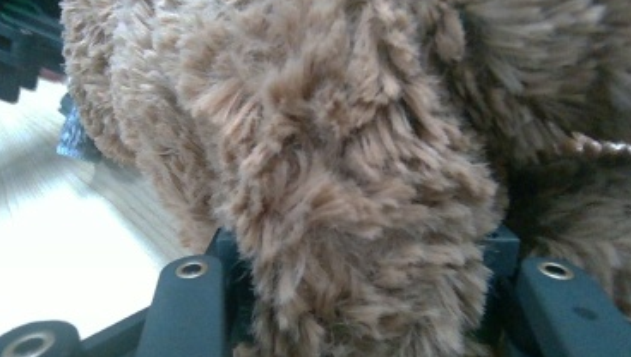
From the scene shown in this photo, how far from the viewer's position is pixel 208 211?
96mm

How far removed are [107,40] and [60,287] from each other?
0.12 m

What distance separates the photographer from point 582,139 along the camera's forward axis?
78 millimetres

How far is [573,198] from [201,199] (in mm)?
89

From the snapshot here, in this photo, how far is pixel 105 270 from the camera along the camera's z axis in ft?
0.60

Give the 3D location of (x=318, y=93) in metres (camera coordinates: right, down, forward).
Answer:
(0.000, -0.016, 0.069)

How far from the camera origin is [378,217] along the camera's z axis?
0.07 meters

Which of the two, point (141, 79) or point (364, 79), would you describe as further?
point (141, 79)

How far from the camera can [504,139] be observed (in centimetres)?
7.6

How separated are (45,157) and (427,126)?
317mm

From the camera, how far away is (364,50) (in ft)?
0.22

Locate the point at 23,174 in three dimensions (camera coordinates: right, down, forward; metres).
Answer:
(-0.216, -0.003, 0.275)

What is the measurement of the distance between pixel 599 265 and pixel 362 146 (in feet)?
0.19

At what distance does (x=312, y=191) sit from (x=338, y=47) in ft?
0.09

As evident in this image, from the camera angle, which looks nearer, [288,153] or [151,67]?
[288,153]

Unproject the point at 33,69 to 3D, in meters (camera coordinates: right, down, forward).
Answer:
(-0.189, -0.073, 0.250)

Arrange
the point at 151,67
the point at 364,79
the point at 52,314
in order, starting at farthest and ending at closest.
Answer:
the point at 52,314
the point at 151,67
the point at 364,79

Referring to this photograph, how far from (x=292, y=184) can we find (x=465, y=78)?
39mm

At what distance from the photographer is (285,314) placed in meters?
0.07

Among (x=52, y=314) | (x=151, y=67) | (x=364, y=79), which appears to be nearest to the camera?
(x=364, y=79)

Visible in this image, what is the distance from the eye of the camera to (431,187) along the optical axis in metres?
0.07

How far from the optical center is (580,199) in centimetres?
8.3

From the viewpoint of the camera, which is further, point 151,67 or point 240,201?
point 151,67
